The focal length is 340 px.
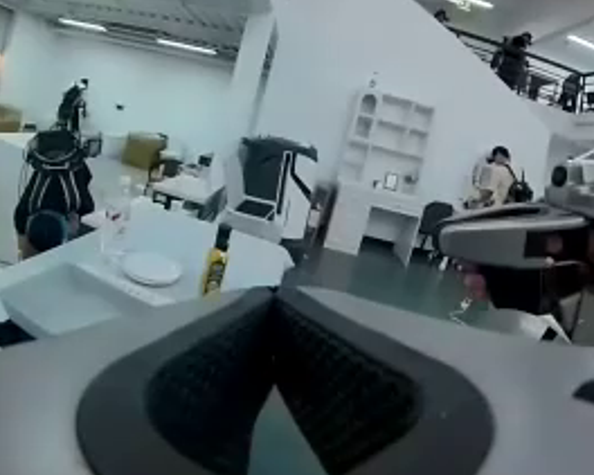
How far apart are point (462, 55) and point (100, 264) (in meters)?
4.53

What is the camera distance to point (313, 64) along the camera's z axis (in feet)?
12.14

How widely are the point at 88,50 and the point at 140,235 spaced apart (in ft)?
19.27

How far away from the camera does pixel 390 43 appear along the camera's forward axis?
11.916 ft

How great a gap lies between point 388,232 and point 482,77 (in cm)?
234.4

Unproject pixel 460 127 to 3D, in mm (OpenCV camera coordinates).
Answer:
(2069, -1268, 3897)

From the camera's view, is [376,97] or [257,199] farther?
[376,97]

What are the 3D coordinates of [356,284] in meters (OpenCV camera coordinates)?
(0.537, 0.437, 3.197)

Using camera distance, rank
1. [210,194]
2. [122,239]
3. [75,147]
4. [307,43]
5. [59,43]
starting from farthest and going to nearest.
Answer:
[59,43] > [307,43] > [210,194] > [75,147] > [122,239]

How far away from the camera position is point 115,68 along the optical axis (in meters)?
4.95

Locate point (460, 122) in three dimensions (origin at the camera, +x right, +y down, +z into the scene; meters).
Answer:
(2.072, -1.323, 3.883)

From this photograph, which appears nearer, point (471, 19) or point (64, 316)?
point (64, 316)

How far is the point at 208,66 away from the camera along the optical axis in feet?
16.66

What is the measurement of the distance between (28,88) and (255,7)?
16.197 feet

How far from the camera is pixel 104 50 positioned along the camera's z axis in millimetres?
4827

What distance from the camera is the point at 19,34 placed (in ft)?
14.16

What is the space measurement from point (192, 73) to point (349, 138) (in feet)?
10.39

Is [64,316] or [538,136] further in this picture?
[538,136]

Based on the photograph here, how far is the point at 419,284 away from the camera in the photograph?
3.54 meters

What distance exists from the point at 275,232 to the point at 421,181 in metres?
2.25

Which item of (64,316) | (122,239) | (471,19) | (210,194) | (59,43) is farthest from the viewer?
(471,19)

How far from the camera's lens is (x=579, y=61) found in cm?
628.0

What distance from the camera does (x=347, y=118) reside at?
151.55 inches
